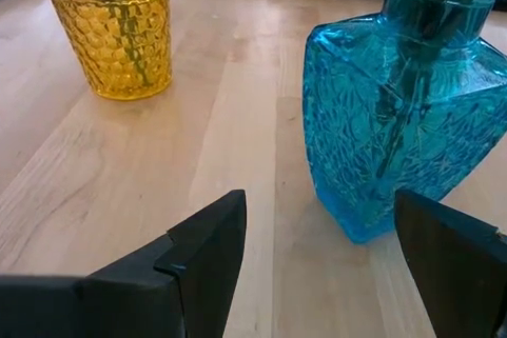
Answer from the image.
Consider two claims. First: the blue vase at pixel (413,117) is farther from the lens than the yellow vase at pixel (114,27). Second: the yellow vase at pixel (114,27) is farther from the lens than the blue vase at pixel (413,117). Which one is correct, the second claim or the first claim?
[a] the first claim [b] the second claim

b

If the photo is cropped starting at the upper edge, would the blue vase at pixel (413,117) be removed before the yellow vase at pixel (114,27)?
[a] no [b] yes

a

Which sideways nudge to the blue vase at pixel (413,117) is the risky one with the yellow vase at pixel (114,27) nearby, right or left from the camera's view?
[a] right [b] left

b

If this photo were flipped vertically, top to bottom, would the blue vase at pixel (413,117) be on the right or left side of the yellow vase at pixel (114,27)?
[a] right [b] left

a

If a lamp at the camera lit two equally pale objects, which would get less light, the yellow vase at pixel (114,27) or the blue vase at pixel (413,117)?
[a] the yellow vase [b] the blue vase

a

